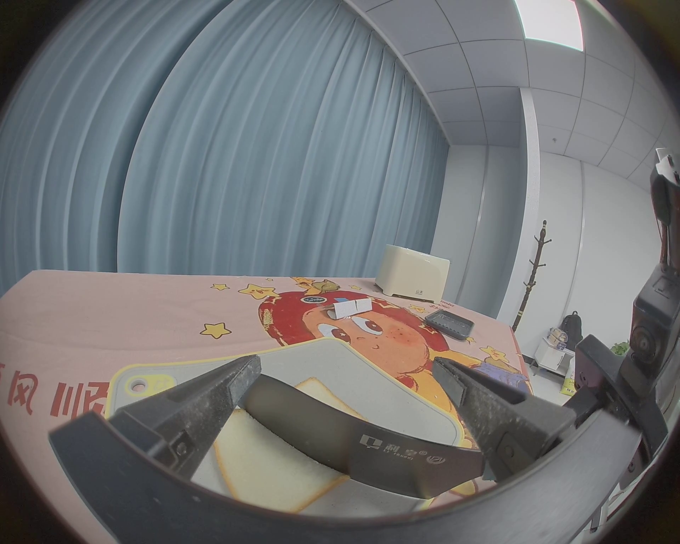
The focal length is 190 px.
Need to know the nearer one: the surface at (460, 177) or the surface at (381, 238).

That's the surface at (381, 238).

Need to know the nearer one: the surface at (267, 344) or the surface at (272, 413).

That's the surface at (272, 413).

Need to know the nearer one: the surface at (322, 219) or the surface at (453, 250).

That's the surface at (322, 219).

